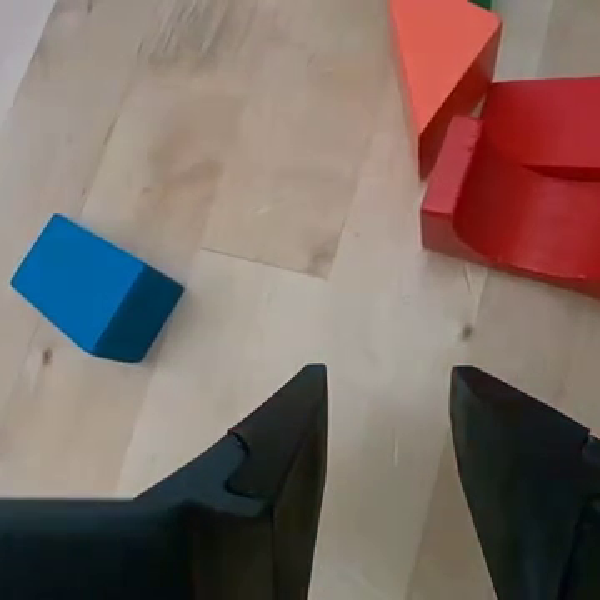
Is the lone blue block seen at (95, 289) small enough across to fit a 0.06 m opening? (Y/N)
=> Y.
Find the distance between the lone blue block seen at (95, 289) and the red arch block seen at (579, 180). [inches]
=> Approximately 5.6 in.
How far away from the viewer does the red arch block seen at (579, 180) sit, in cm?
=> Approximately 15.2 cm.
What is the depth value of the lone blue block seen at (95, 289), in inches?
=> Approximately 6.2 in.
